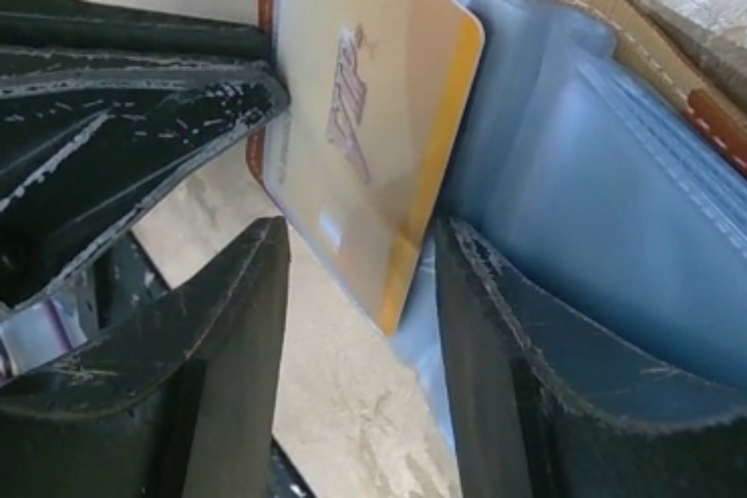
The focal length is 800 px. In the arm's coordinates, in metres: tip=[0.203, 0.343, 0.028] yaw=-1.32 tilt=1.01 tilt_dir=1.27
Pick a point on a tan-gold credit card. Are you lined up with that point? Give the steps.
Tan-gold credit card: pixel (379, 51)
Where the gripper would land if lowered straight down: (393, 221)
Offset right in the image ≈ -0.001 m
Offset up in the image ≈ 0.034 m
Image right, in the arm's axes = (cos(yaw), sin(yaw)) = (cos(-1.32), sin(-1.32)) = (0.248, -0.969)
Image up, in the arm's axes = (-sin(yaw), cos(yaw)) = (0.969, 0.248)
Move = offset right × image right + offset up × image up = -0.001 × (0.248, -0.969) + 0.034 × (0.969, 0.248) = (0.033, 0.009) m
Target = tip + move = (0.203, 0.343) + (0.033, 0.009) = (0.236, 0.352) m
Length of the move = √(0.033² + 0.009²) = 0.034 m
Lined up (within 0.02 m)? 0.034 ≥ 0.02, so no
